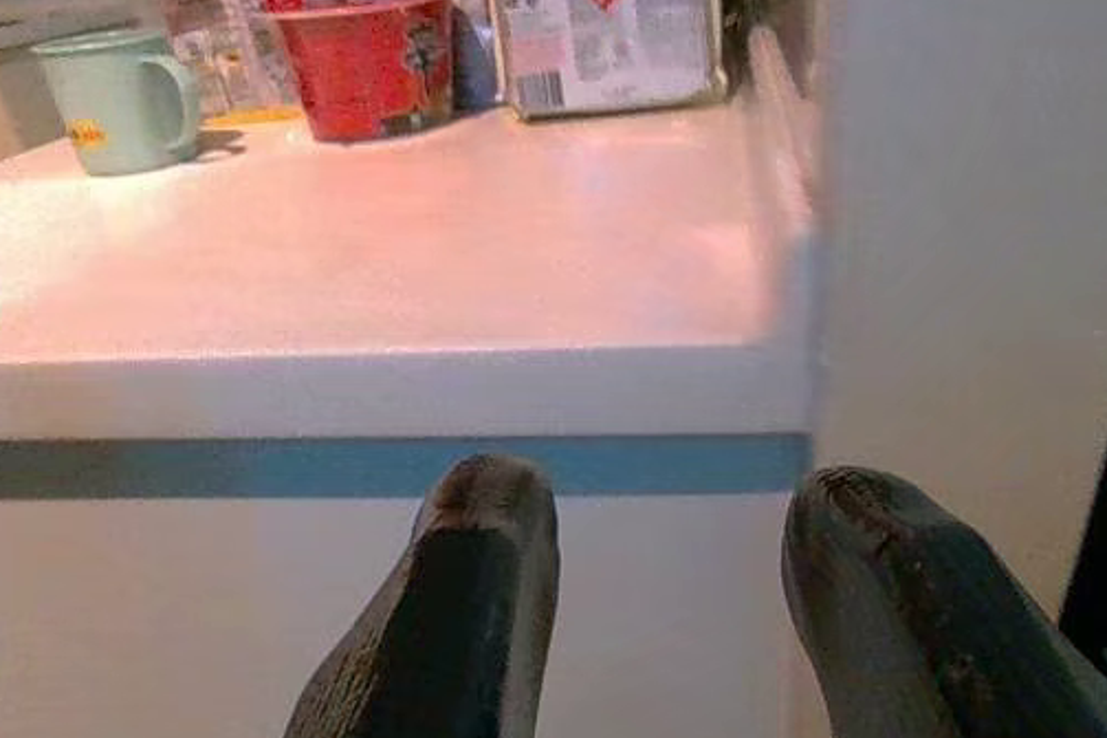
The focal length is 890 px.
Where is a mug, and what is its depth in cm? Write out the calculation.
Location: (128, 100)
Edge pixels: (63, 114), (197, 80)
Span in pixels = sqrt((197 - 63)^2 + (114 - 80)^2) = 138 px
True span: about 8.3 cm
Depth = focal length * true span / span in pixels = 890 * 8.3 / 138 = 53.5 cm
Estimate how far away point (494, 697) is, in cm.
6.3
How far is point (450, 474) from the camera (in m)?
0.095
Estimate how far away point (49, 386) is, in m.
0.313
